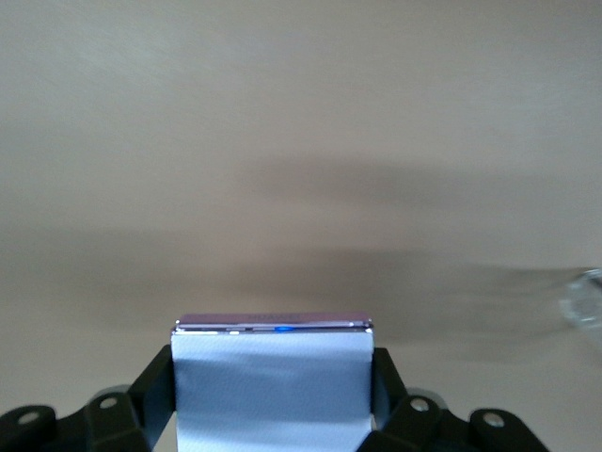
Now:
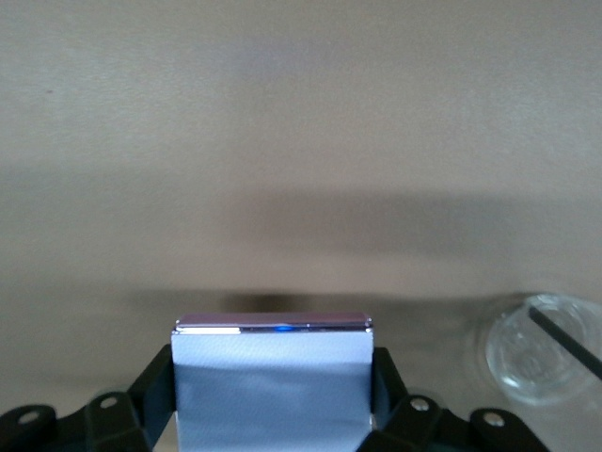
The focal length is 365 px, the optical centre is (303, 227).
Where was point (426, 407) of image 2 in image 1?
on the gripper
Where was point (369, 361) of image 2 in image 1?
on the gripper
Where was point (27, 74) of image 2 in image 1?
[348, 141]
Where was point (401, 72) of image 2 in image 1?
[540, 147]
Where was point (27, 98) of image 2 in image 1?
[345, 153]
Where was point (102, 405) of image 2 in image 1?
on the gripper
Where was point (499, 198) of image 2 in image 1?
[579, 213]
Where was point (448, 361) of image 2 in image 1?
[538, 300]
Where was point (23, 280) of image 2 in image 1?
[321, 250]
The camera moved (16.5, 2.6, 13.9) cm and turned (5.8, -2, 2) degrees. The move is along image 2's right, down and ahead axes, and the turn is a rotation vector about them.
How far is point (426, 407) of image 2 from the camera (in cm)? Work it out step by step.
In image 1: it moves with the camera, so can't triangulate
Estimated depth: about 10.6 cm
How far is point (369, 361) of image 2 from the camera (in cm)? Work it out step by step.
In image 1: it moves with the camera, so can't triangulate
Estimated depth: about 13.3 cm
